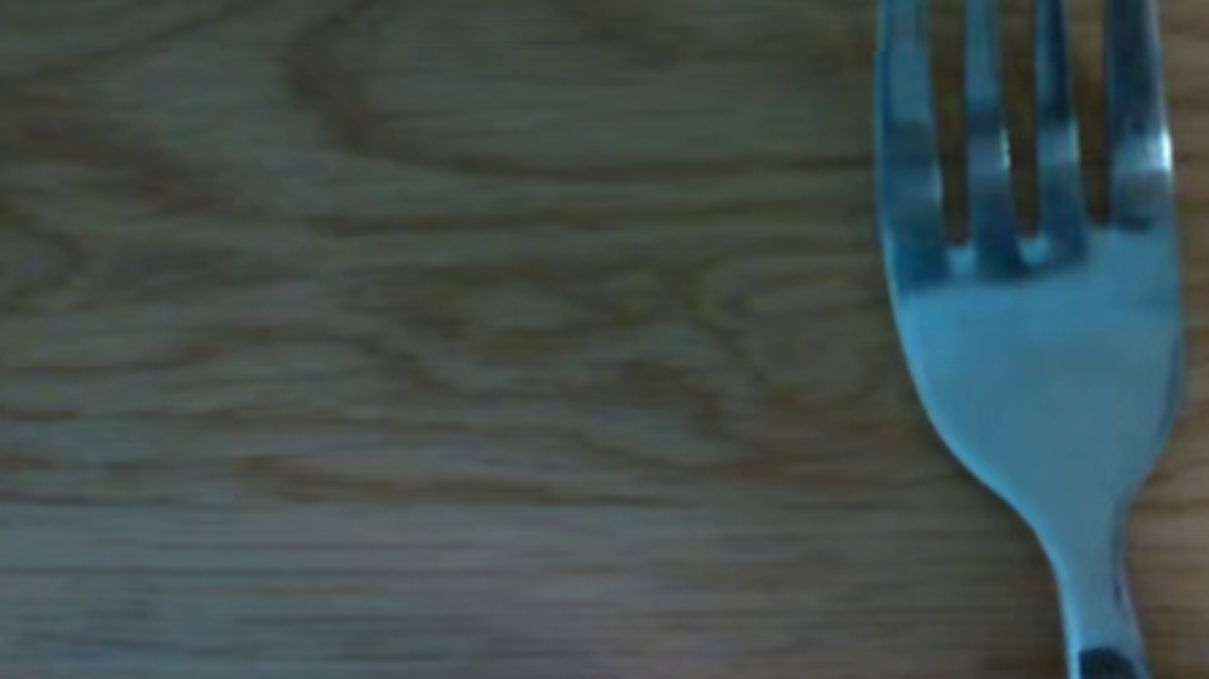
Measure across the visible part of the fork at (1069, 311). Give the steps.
Physical size ≈ 2.7 cm
Endpoints: (896, 325), (1180, 303)
Apparent size = √((1180 − 896)² + (325 − 303)²) = 285 px
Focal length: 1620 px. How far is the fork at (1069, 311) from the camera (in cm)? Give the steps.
Distance = focal length × physical size / apparent size = 1620 × 2.7 / 285 = 15.3 cm
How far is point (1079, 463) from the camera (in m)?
0.149
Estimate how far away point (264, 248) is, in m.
0.155
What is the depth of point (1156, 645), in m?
0.150
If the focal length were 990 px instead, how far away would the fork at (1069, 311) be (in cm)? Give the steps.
Distance = focal length × physical size / apparent size = 990 × 2.7 / 285 = 9.4 cm
